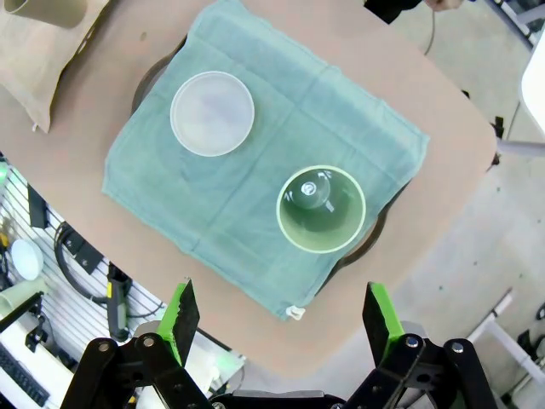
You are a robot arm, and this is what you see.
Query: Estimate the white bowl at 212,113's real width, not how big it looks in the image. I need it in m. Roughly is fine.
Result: 0.11 m
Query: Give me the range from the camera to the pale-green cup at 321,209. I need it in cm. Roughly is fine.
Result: 42 cm
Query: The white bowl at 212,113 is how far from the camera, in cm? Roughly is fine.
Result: 43 cm
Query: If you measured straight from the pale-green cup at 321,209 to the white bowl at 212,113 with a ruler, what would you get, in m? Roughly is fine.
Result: 0.21 m
